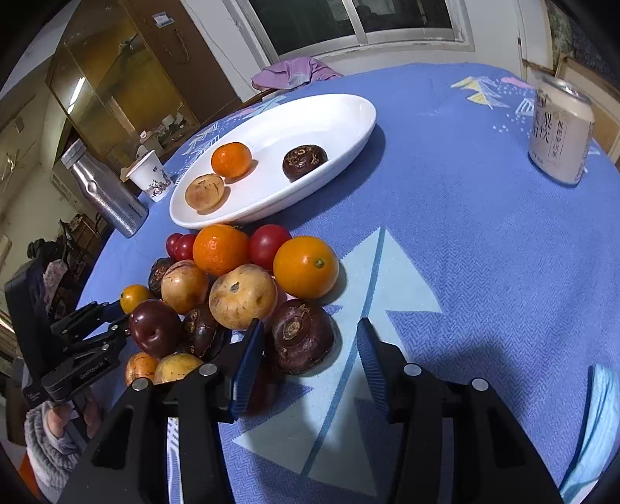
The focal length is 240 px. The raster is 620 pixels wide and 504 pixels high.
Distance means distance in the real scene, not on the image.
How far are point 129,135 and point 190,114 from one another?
2.788 ft

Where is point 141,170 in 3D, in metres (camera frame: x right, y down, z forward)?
(-0.298, -0.164, 0.316)

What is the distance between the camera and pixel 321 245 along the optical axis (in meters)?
0.130

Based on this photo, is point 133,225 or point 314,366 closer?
point 314,366

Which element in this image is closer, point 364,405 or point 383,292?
point 364,405

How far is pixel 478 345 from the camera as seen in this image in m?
0.096

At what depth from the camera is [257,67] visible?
100.0cm

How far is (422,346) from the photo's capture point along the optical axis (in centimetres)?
10.9

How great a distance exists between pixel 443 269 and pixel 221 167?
239 mm

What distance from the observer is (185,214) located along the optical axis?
0.226 m

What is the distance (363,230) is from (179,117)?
1.665 metres

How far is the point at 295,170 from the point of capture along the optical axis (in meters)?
0.192

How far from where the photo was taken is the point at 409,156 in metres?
0.192

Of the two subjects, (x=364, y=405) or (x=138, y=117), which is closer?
(x=364, y=405)

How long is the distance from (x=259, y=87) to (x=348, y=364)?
4.011 ft

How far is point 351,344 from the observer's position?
0.408 feet

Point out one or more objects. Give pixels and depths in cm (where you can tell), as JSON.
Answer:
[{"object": "drink can", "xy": [561, 135]}, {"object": "dark mangosteen", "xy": [300, 335], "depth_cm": 11.7}]

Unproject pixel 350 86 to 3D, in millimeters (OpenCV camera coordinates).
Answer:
(71, -329, 348)
